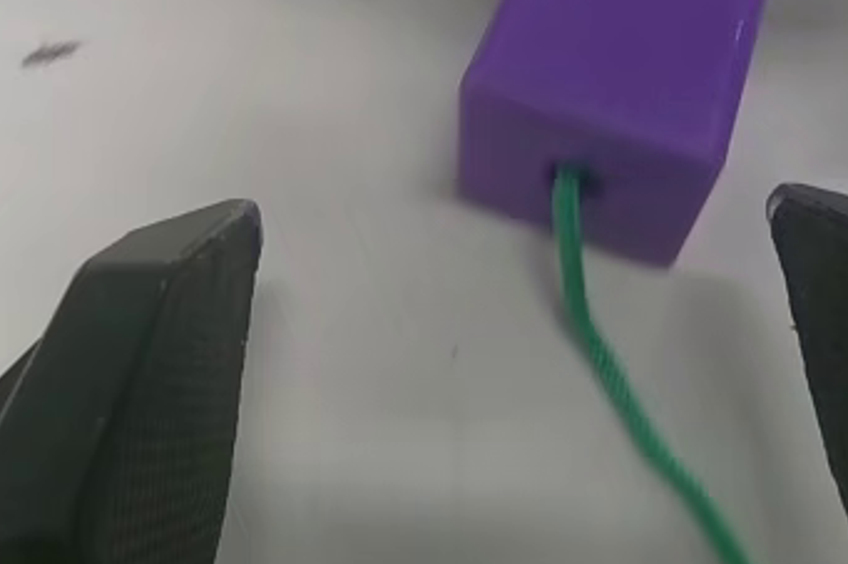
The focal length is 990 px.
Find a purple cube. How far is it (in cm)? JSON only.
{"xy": [610, 65], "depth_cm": 11.0}
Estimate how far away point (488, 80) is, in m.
0.108
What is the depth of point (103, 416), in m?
0.061
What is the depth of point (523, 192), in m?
0.119
